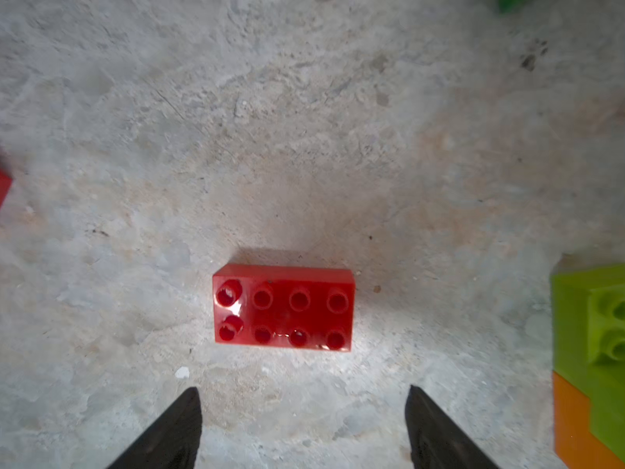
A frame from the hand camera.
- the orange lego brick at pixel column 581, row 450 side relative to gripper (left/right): Right
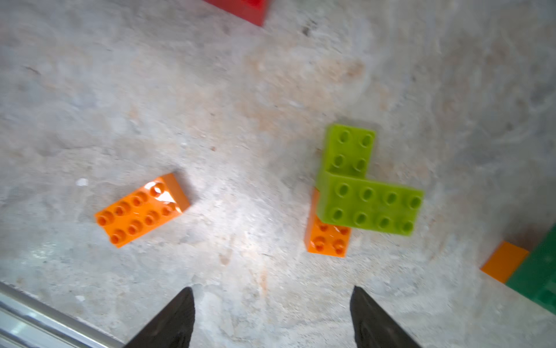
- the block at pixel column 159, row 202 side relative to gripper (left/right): Left
